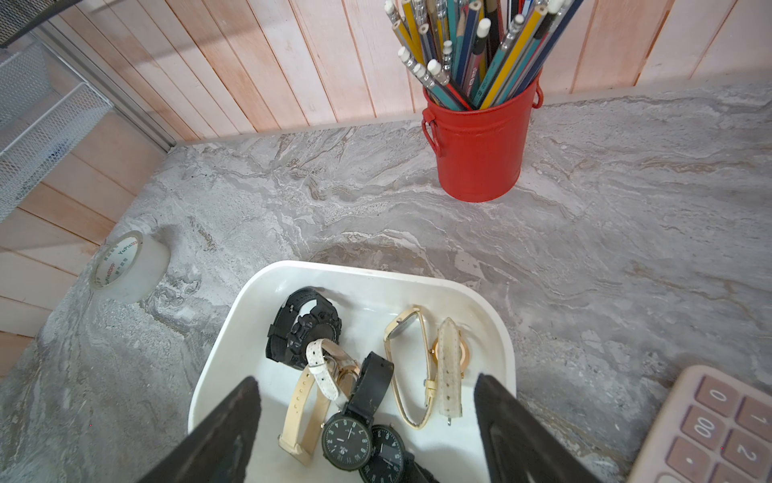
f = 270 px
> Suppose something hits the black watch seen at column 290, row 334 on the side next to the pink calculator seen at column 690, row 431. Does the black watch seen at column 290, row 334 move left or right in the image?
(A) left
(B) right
(A)
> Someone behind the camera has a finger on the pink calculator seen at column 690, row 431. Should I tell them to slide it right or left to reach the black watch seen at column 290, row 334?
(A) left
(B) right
(A)
